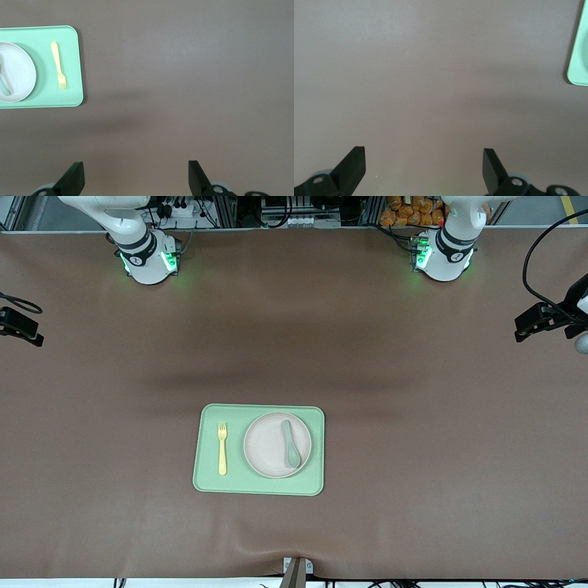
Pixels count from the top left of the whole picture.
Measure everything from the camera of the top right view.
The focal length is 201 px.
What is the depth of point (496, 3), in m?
0.564
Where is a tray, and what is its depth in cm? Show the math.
Location: (579, 59)
Opposite edges: (583, 5), (583, 85)
Size in pixels = 85 - 5 = 80 px
Physical size: about 22.7 cm
Distance = focal length * physical size / size in pixels = 201 * 22.7 / 80 = 57.0 cm
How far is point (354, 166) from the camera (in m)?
0.130
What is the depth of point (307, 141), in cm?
66.0
